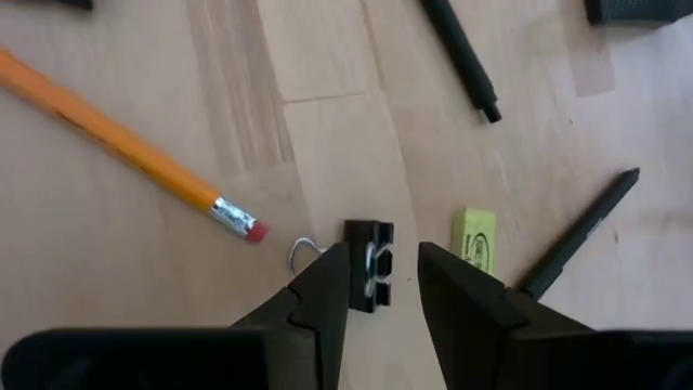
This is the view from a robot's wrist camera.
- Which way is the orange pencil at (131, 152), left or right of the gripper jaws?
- To grasp the orange pencil at (131, 152), the jaws have to slide left.
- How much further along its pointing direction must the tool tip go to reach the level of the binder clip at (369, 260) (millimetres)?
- The gripper's remaining advance to be level with the binder clip at (369, 260) is 19 mm.
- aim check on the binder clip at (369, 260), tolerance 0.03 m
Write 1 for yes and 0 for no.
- 1
